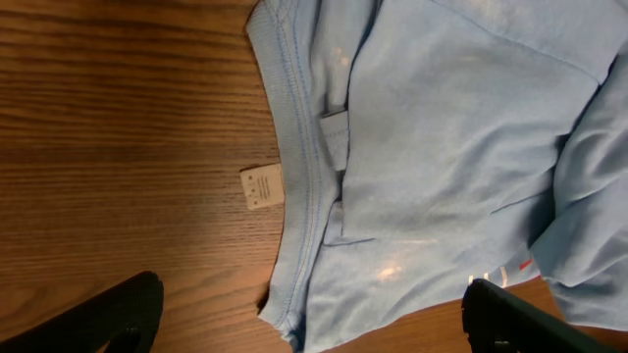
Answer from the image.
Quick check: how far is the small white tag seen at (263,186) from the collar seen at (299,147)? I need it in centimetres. 3.2cm
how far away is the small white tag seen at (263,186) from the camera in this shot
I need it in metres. 0.188m
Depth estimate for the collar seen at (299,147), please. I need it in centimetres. 17.9cm
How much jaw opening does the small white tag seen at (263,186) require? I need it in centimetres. 2.3cm
